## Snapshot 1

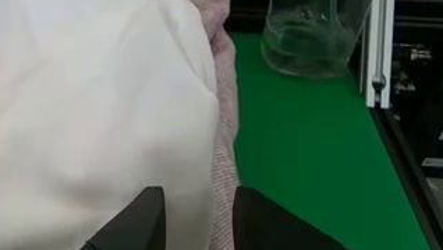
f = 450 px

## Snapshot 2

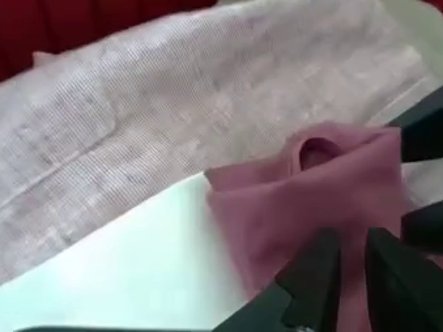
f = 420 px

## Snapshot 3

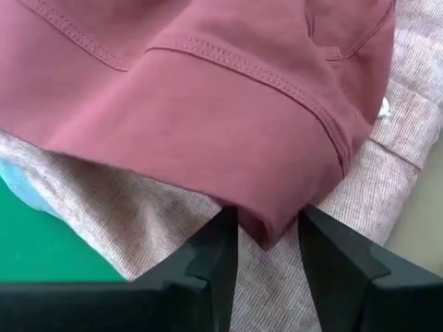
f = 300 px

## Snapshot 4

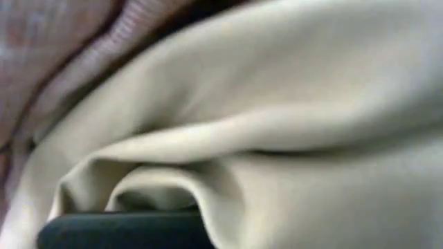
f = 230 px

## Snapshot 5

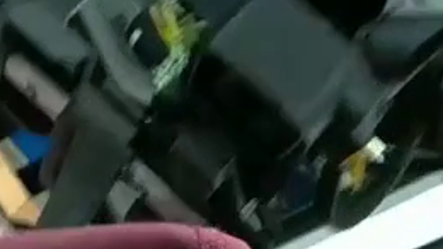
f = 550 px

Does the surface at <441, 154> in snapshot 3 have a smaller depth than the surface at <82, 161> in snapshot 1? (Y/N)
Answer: N.
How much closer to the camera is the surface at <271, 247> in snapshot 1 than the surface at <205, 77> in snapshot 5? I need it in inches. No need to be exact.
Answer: 4 in.
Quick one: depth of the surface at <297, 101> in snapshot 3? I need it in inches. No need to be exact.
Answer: 4 in.
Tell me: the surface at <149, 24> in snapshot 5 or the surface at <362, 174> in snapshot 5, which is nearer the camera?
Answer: The surface at <362, 174> in snapshot 5.
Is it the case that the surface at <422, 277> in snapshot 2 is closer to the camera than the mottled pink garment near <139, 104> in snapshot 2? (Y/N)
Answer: Y.
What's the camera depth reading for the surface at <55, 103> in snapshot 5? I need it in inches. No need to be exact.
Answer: 8 in.
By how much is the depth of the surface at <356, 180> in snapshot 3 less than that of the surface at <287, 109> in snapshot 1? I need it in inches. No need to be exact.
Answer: 10 in.
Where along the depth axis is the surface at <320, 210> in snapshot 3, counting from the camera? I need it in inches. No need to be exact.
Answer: 3 in.
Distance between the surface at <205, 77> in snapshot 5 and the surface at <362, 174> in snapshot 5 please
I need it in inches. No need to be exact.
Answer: 3 in.
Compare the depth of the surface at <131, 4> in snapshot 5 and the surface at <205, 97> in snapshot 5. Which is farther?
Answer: The surface at <131, 4> in snapshot 5.
